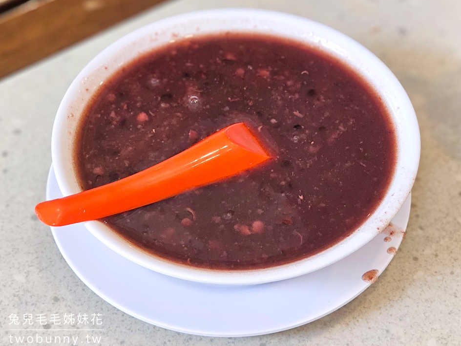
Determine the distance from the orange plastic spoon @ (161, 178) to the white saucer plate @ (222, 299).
0.057 metres.
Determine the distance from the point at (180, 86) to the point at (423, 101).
0.132 metres.
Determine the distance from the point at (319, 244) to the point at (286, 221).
0.017 metres.
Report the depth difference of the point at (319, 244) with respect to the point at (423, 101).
-0.107 metres.
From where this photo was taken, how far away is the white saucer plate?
0.384 metres.
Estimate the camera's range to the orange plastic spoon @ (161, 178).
0.384 metres.
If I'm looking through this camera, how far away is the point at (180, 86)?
0.430 metres.
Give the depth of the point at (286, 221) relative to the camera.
0.383 metres.
